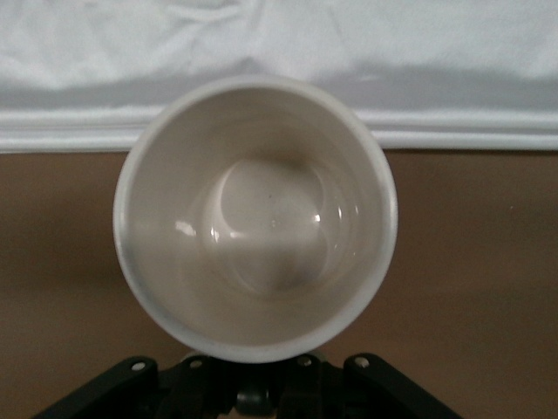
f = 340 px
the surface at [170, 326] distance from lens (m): 0.11
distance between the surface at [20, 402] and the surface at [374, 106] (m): 0.43
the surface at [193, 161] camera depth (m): 0.15
